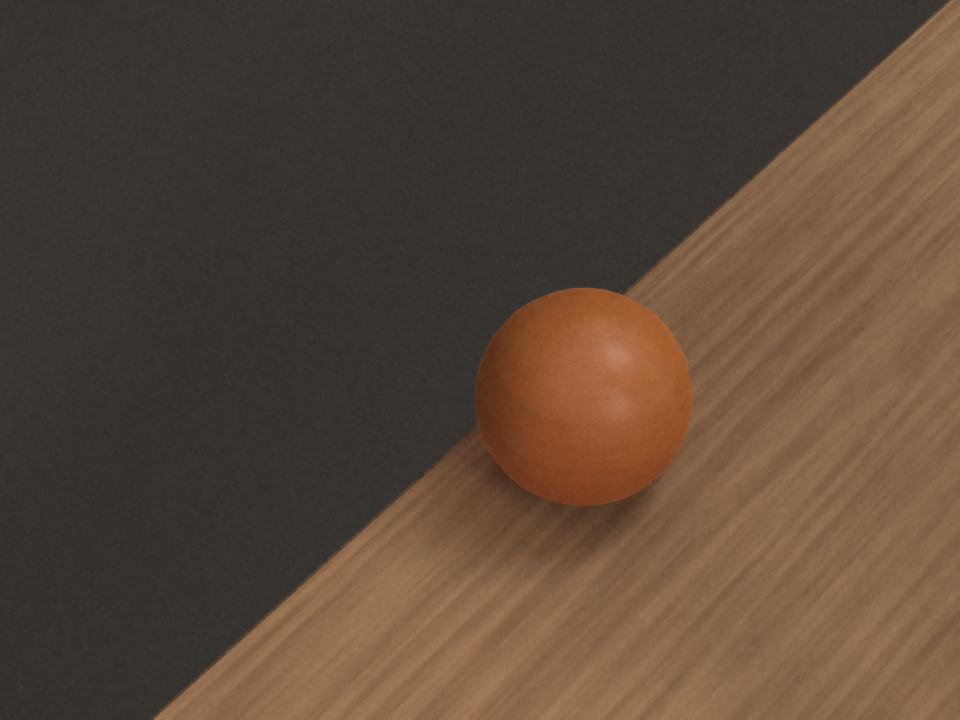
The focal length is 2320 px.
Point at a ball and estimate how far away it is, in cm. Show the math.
Position in the image: (583, 397)
Edges: (475, 397), (692, 397)
Span in the image = 692 - 475 = 217 px
Actual span: about 6.5 cm
Depth = focal length * actual span / span in the image = 2320 * 6.5 / 217 = 69.5 cm
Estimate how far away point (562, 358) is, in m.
0.681
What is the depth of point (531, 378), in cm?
68.3
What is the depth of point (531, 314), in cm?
69.6
